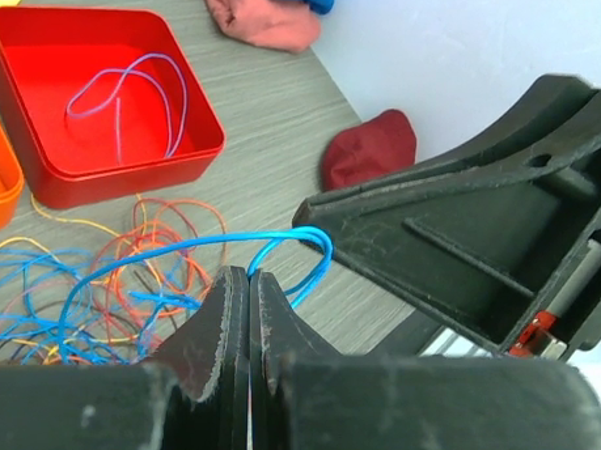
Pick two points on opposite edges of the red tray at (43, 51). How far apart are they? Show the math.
Physical size: about 19.4 cm
Edges: (67, 8), (139, 191)
Size in pixels = sqrt((139 - 67)^2 + (191 - 8)^2) = 197 px
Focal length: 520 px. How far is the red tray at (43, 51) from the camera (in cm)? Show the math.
Depth = focal length * physical size / size in pixels = 520 * 19.4 / 197 = 51.2 cm
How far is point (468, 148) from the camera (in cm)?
19.8
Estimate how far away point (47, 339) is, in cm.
39.1
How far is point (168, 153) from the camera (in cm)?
55.1
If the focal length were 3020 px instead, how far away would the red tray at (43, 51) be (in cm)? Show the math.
Depth = focal length * physical size / size in pixels = 3020 * 19.4 / 197 = 297.4 cm
